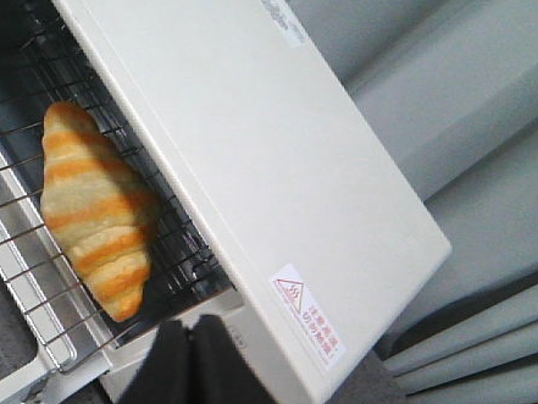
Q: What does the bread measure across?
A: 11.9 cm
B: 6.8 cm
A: B
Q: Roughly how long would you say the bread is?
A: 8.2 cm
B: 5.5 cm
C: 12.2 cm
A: C
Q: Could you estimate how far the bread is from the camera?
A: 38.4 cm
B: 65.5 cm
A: A
